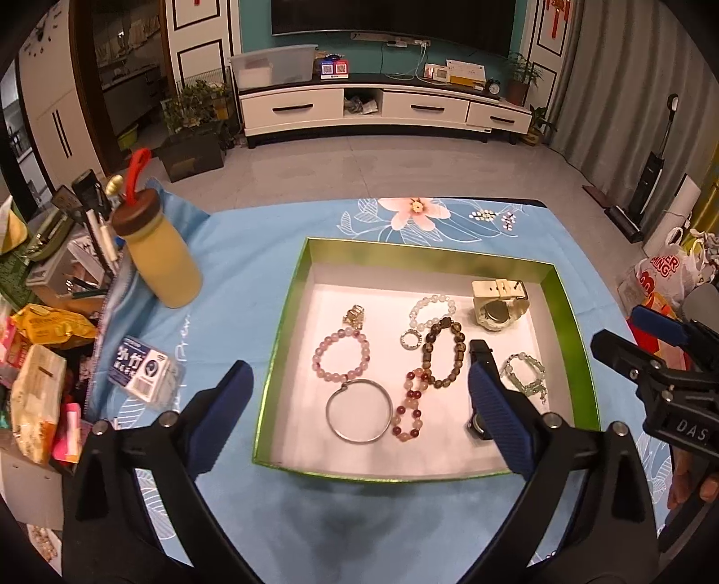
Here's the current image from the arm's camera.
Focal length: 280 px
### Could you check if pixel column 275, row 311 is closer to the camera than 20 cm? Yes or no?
No

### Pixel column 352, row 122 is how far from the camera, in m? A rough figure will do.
1.48 m

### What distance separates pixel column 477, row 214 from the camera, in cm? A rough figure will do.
42 cm

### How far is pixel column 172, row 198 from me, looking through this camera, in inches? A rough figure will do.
12 in

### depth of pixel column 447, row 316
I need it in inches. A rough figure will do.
12 in

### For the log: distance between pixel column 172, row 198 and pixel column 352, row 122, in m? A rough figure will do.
1.48 m

